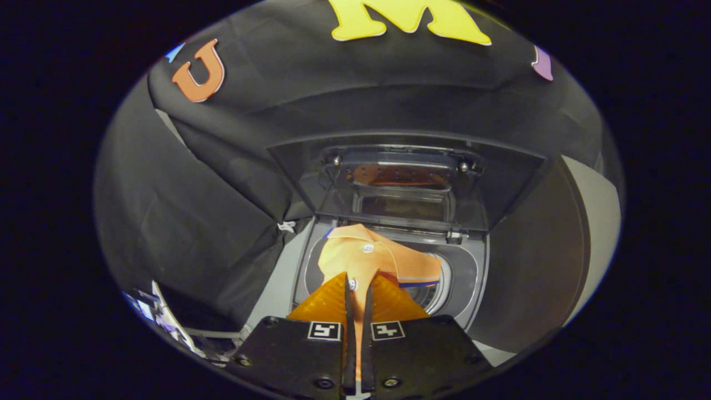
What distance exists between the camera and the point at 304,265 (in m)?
0.341

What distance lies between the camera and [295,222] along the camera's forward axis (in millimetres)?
1191

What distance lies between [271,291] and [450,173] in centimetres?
144.1

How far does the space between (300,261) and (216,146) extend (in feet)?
2.233

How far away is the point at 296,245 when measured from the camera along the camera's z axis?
122.7cm

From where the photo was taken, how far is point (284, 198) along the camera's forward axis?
104.0 cm

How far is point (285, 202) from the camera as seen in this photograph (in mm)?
1066

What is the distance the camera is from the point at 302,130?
529 mm

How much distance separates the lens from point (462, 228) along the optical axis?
270 millimetres

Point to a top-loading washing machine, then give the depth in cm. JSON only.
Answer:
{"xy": [472, 277], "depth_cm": 24.0}

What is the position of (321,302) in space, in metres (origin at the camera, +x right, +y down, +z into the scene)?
(-0.024, 0.071, 0.093)

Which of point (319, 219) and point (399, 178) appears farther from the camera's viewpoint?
point (319, 219)

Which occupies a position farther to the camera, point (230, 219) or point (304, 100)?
point (230, 219)

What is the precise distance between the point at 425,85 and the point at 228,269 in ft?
4.836

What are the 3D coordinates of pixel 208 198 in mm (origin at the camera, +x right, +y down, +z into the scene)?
(-729, -20, 621)

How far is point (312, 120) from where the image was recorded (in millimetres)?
487

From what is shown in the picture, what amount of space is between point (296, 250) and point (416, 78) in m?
1.313

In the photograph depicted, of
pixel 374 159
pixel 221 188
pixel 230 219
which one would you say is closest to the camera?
pixel 374 159

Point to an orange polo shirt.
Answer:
(372, 258)

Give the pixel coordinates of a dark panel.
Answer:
(533,261)
